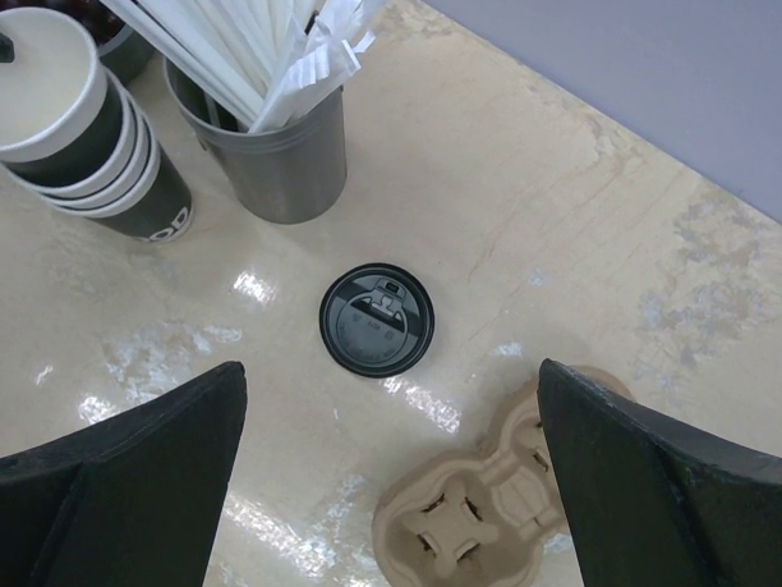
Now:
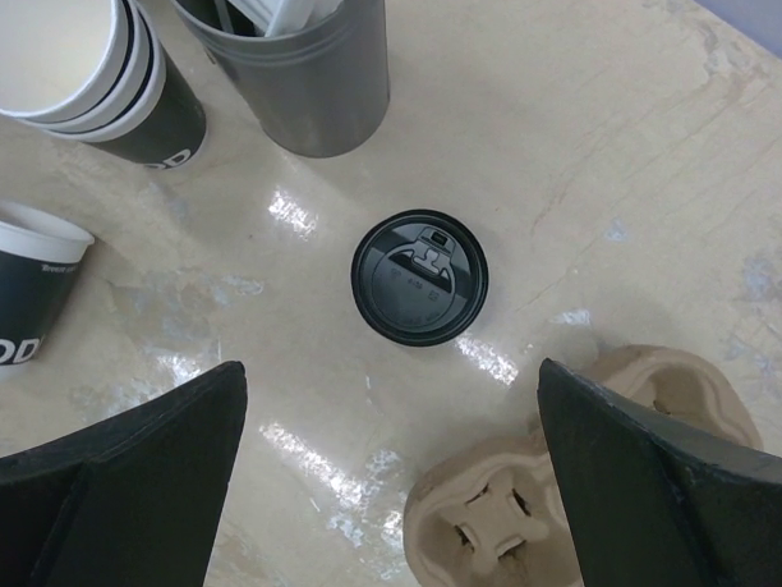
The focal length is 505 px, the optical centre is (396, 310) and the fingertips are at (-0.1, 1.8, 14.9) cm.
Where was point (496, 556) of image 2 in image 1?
[455, 560]
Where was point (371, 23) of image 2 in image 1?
[333, 122]
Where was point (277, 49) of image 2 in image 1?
[261, 141]
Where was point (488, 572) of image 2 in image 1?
[449, 575]
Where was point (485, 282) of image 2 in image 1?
[432, 322]
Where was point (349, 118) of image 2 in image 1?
[314, 192]
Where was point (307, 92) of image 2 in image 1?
[282, 172]
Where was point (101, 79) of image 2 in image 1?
[113, 169]
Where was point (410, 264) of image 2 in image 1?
[369, 309]
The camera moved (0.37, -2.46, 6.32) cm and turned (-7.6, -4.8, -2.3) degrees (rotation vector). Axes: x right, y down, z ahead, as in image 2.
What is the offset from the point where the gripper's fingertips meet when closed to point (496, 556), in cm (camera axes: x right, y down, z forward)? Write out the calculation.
In image 1: (455, 560)
Lens distortion: small
Without the rotation = (455, 560) rotated by (7.6, 4.8, 2.3) degrees = (486, 487)
Disparity in y = 487 - 556 = -69 px
Pixels from centre = 487 - 310 = 177 px
Depth = (focal length * move down - pixels from centre * move ahead) / disparity = (505 * (-2.46) - 177 * 6.32) / (-69) = (-1242.3 - 1118.64) / (-69) = -2360.94 / (-69) = 34.2 cm
Right of the camera: about 6.9 cm
Down from the camera: about 16.8 cm
From the fingertips = (right, down, depth) - fingertips = (6.9, 16.8, 34.2) - (-0.1, 1.8, 14.9) = (7.0, 15.0, 19.3) cm
Is that point where the fingertips would close? no
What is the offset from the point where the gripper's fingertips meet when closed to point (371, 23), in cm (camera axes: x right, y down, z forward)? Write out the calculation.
In image 1: (333, 122)
Lens distortion: small
Without the rotation = (333, 122) rotated by (7.6, 4.8, 2.3) degrees = (383, 41)
Disparity in y = 41 - 23 = 18 px
Pixels from centre = 41 - 310 = -269 px
Depth = (focal length * move down - pixels from centre * move ahead) / disparity = (505 * (-2.46) - (-269) * 6.32) / 18 = (-1242.3 - (-1700.08)) / 18 = 457.78 / 18 = 25.4 cm
Right of the camera: about -1.3 cm
Down from the camera: about -14.6 cm
From the fingertips = (right, down, depth) - fingertips = (-1.3, -14.6, 25.4) - (-0.1, 1.8, 14.9) = (-1.2, -16.4, 10.5) cm
Is that point where the fingertips would close? no
